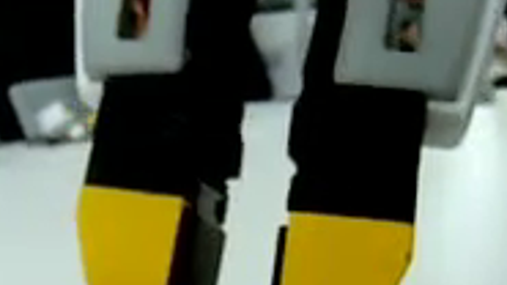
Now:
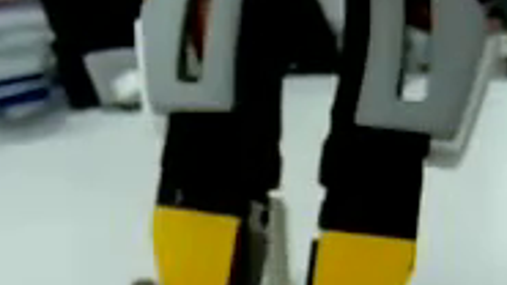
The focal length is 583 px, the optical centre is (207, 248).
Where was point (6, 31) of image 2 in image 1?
out of view
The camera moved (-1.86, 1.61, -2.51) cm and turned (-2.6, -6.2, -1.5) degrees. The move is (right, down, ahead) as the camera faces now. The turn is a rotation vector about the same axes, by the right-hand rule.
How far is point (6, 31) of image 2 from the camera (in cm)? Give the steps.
In image 1: out of view, so can't triangulate
Depth ≈ 230.3 cm
